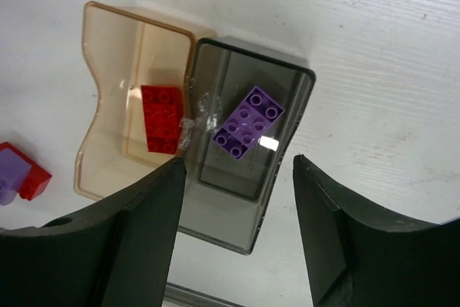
Looking at this photo, what's the depth of the purple lego at pixel (259, 111)?
[1] 24.8 centimeters
[2] 42.0 centimeters
1

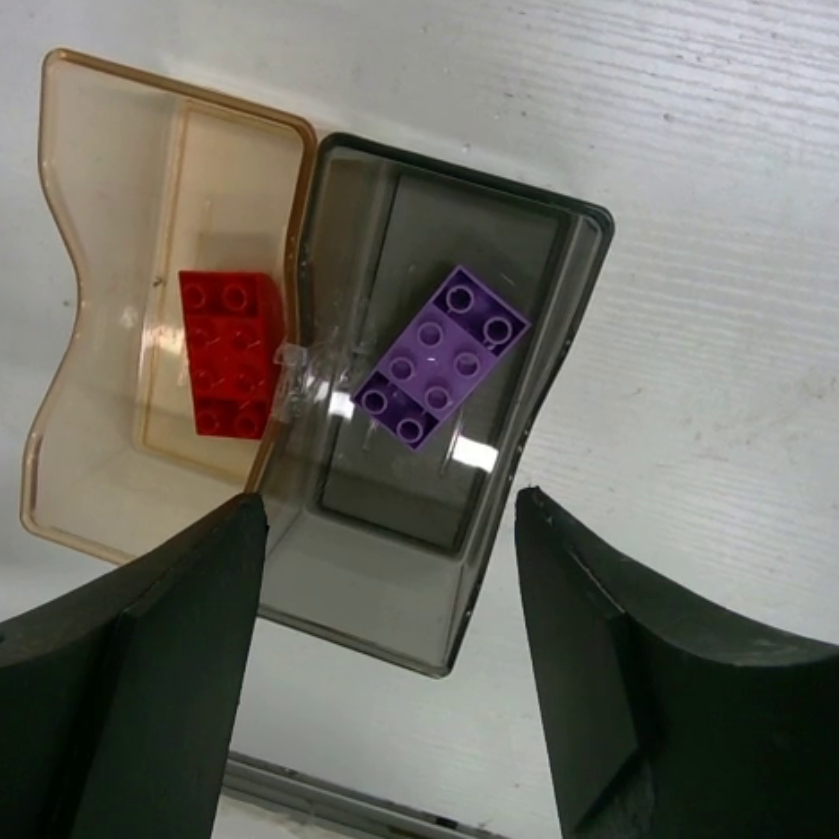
Looking at this photo, what's the depth of the purple lego at pixel (459, 336)?
[1] 23.7 centimeters
[2] 51.2 centimeters
1

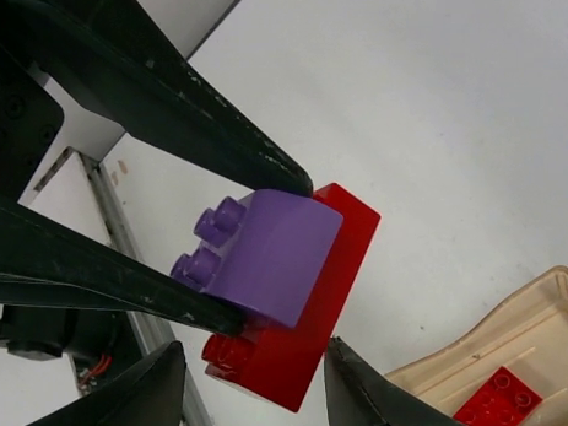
Looking at this photo, what's the depth of the purple lego at pixel (259, 258)?
[1] 69.0 centimeters
[2] 11.6 centimeters
[3] 38.1 centimeters
[4] 21.0 centimeters
2

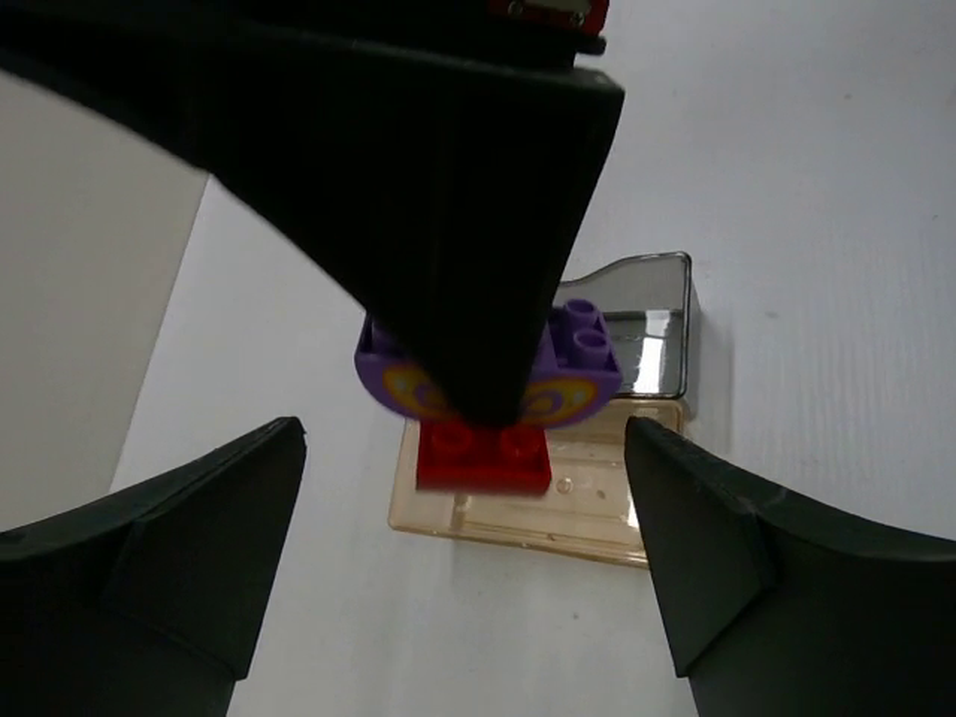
Looking at this photo, what's the depth of the red lego at pixel (463, 459)?
[1] 13.4 centimeters
[2] 27.2 centimeters
1

